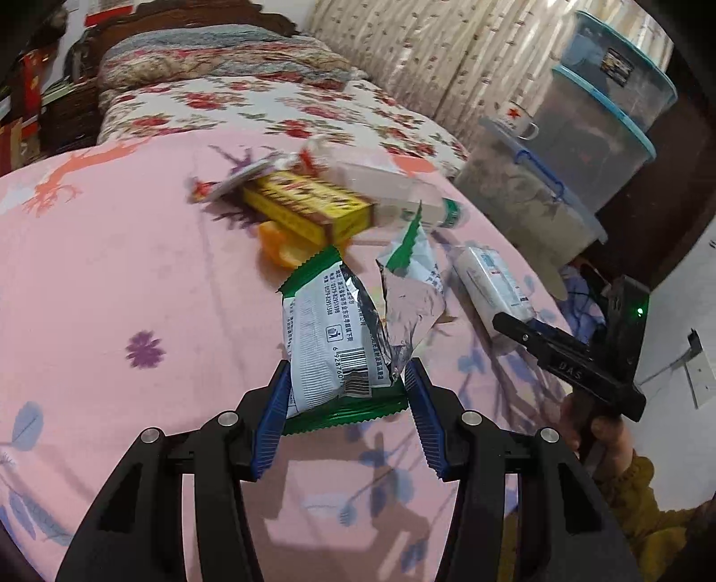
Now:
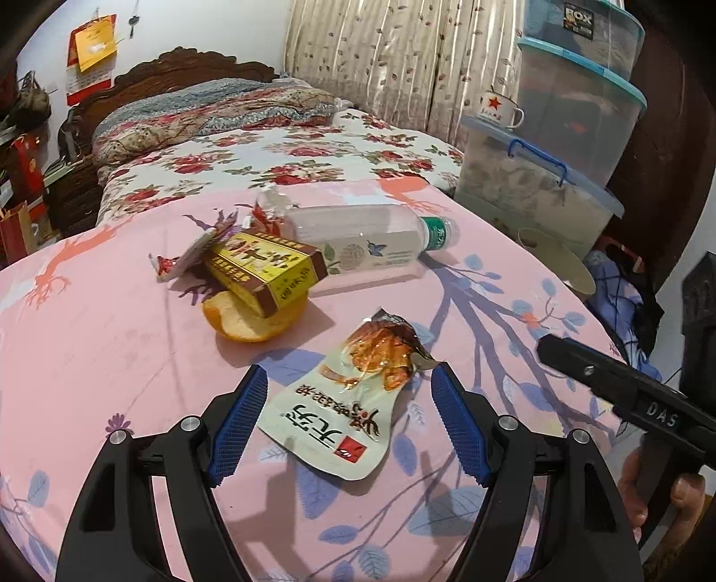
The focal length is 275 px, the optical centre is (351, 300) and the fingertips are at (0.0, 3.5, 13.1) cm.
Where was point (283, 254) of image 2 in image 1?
[341, 198]
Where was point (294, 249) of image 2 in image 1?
[351, 196]
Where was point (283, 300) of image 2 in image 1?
[339, 238]
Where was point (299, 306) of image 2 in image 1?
[343, 247]
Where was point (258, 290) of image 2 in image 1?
[326, 224]
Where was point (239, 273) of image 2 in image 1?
[299, 206]
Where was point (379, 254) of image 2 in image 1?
[406, 219]
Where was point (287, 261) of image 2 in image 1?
[348, 204]
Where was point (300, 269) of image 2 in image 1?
[360, 214]
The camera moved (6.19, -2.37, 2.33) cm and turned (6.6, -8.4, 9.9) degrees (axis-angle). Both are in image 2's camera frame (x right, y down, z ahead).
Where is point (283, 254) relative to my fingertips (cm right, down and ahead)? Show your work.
Match in image 1: (341, 198)
Lens distortion: small
Corrected for the turn = (341, 198) rotated by (-6.6, 8.4, -9.9) degrees = (367, 232)
Shift in x = 367 - 283 = 84 px
Pixels from centre = 367 - 351 = 16 px
Depth = (focal length × move right - pixels from centre × move ahead) / shift = (275 × 6.19 - 16 × 2.33) / 84 = (1702.25 - 37.28) / 84 = 1664.97 / 84 = 19.8 cm
Right of the camera = (x - centre x) × depth / focal length = (283 - 351) × 19.8 / 275 = -4.9 cm
Down from the camera = (y - centre y) × depth / focal length = (254 - 300) × 19.8 / 275 = -3.3 cm
From the fingertips = (right, down, depth) - fingertips = (-4.9, -3.3, 19.8) - (0.0, 3.5, 13.1) = (-4.9, -6.8, 6.7) cm
Would closing now pinch that exact spot? no
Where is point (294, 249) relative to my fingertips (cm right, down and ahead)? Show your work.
Match in image 1: (351, 196)
Lens distortion: small
Corrected for the turn = (351, 196) rotated by (-6.6, 8.4, -9.9) degrees = (376, 228)
Shift in x = 376 - 294 = 82 px
Pixels from centre = 376 - 351 = 25 px
Depth = (focal length × move right - pixels from centre × move ahead) / shift = (275 × 6.19 - 25 × 2.33) / 82 = (1702.25 - 58.25) / 82 = 1644 / 82 = 20.0 cm
Right of the camera = (x - centre x) × depth / focal length = (294 - 351) × 20.0 / 275 = -4.1 cm
Down from the camera = (y - centre y) × depth / focal length = (249 - 300) × 20.0 / 275 = -3.7 cm
From the fingertips = (right, down, depth) - fingertips = (-4.1, -3.7, 20.0) - (0.0, 3.5, 13.1) = (-4.1, -7.2, 6.9) cm
Would closing now pinch that exact spot? no
